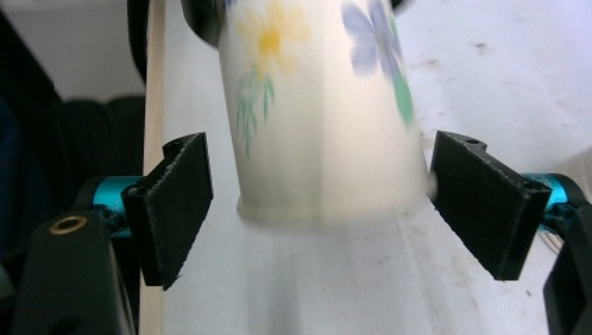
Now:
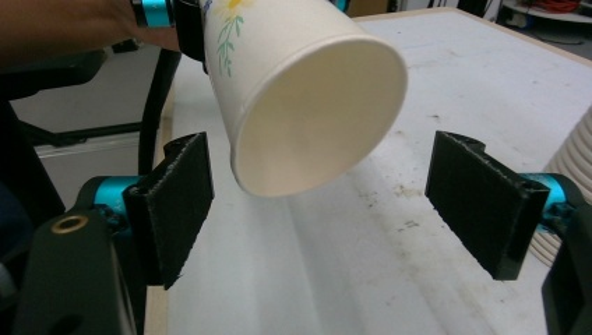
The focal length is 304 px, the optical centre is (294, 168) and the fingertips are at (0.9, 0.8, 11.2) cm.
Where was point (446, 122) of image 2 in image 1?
[491, 55]
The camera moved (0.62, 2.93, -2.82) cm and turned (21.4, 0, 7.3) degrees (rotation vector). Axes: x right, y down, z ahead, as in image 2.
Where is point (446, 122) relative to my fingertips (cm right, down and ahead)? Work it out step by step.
Same point in image 1: (491, 55)
Lens distortion: small
With the camera's turn undone = (491, 55) rotated by (-21.4, 0, -7.3) degrees = (468, 151)
Disparity in y = 151 - 122 = 29 px
Pixels from centre = 151 - 168 = -17 px
Depth = (focal length * move down - pixels from centre * move ahead) / disparity = (304 * 2.93 - (-17) * (-2.82)) / 29 = (890.72 - 47.94) / 29 = 842.78 / 29 = 29.1 cm
Right of the camera = (x - centre x) * depth / focal length = (446 - 294) * 29.1 / 304 = 14.5 cm
Down from the camera = (y - centre y) * depth / focal length = (122 - 168) * 29.1 / 304 = -4.4 cm
From the fingertips = (right, down, depth) - fingertips = (14.5, -4.4, 29.1) - (0.9, 0.8, 11.2) = (13.6, -5.2, 17.9) cm
Would closing now pinch that exact spot? no
